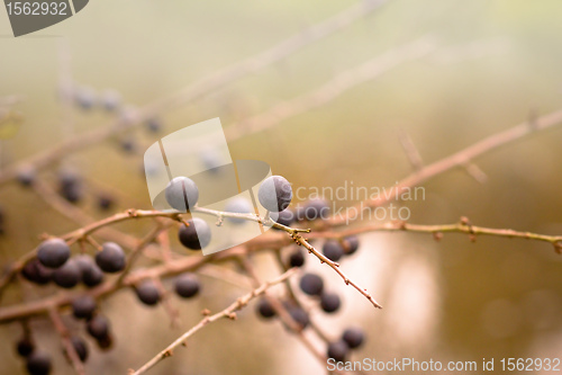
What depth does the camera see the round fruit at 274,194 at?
Looks like 24.2 cm.
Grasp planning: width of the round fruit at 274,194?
That'd be about 1.2 cm.
